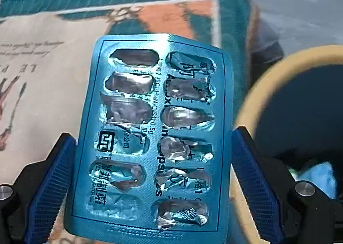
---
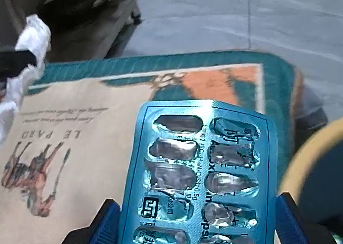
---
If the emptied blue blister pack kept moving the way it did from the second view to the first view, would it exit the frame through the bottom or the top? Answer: the top
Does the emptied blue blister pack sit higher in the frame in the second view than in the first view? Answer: no
